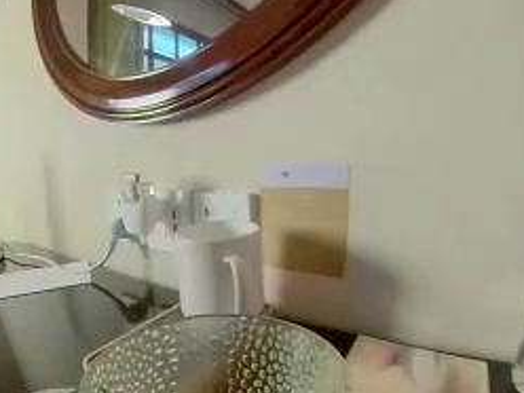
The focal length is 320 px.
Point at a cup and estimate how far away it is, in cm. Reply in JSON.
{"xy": [220, 271], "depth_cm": 27.7}
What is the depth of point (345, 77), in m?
0.279
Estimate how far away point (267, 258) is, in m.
0.369
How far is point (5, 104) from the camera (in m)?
0.754
